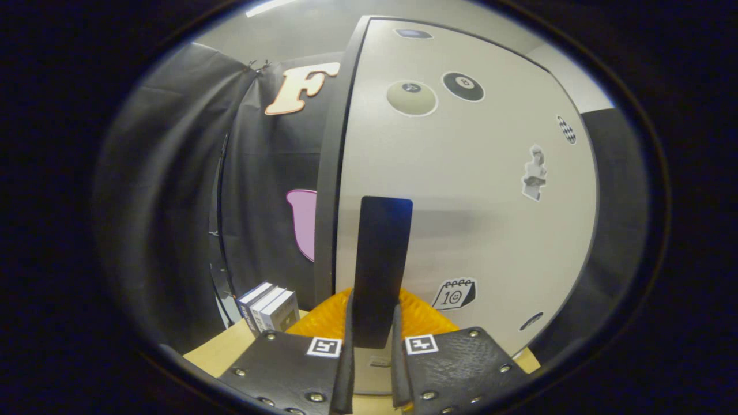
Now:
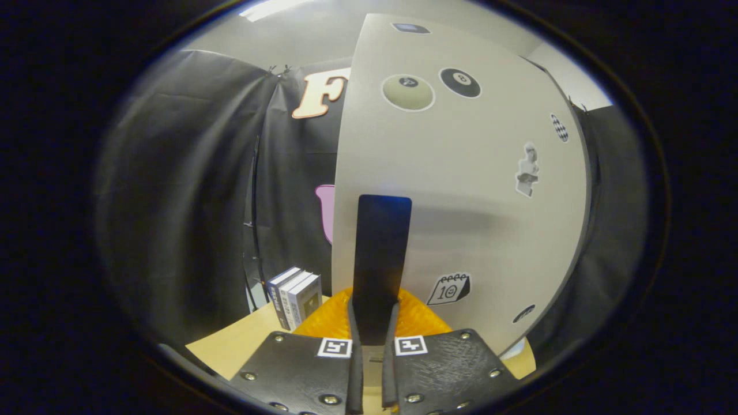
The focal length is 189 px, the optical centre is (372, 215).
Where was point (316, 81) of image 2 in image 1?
[295, 76]
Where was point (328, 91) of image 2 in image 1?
[307, 86]
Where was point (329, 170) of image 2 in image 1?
[305, 173]
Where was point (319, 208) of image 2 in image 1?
[291, 216]
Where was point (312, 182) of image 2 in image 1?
[283, 186]
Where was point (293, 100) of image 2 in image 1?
[268, 96]
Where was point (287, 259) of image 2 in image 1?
[258, 273]
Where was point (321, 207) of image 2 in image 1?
[293, 214]
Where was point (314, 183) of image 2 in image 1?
[285, 187]
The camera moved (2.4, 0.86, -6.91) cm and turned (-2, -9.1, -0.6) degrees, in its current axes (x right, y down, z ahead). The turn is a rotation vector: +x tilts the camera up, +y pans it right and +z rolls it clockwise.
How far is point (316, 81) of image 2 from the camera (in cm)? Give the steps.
Match in image 1: (295, 76)
Lens distortion: too large to triangulate
Depth ≈ 59.2 cm
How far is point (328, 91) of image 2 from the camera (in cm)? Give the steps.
Match in image 1: (307, 86)
Lens distortion: too large to triangulate
Depth ≈ 60.0 cm
